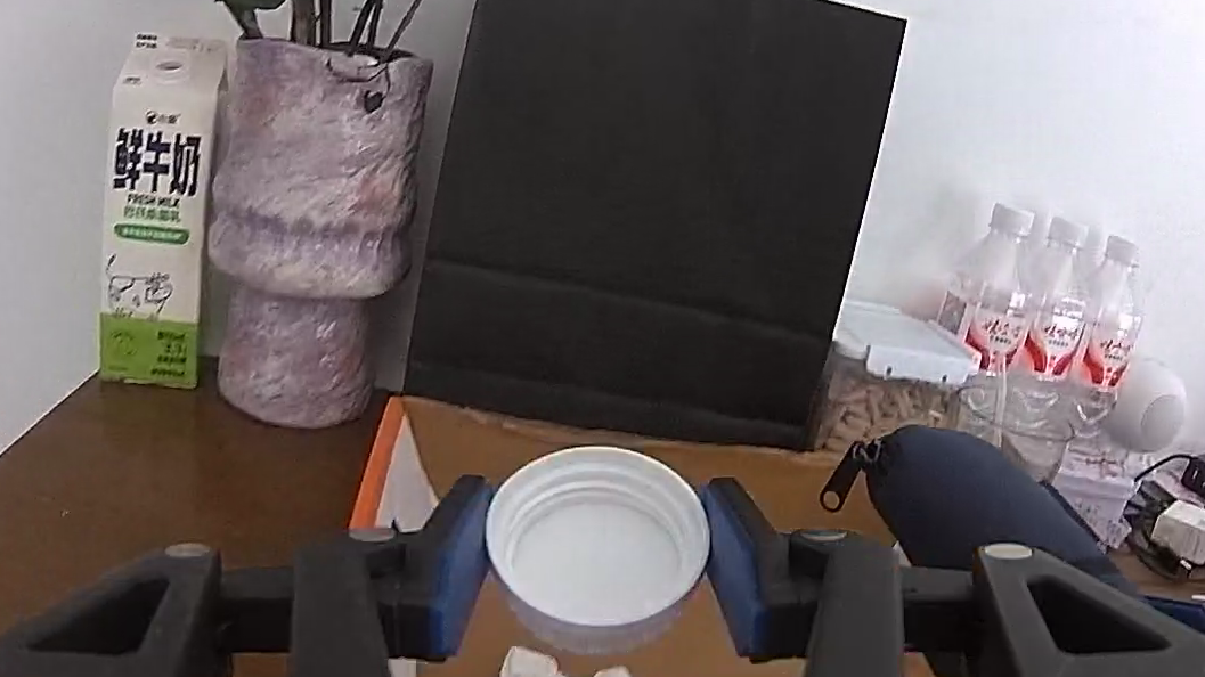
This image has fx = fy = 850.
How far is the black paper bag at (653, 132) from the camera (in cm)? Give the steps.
Real size ≈ 24.5 cm
Edge pixels: (457, 90), (870, 179)
Apparent size = √((870 - 457)² + (179 - 90)²) = 422 px
Depth = focal length · real size / apparent size = 850 · 24.5 / 422 = 49.3 cm
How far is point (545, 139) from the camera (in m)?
0.481
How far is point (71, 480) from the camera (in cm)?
39.3
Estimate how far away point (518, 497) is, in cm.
13.9
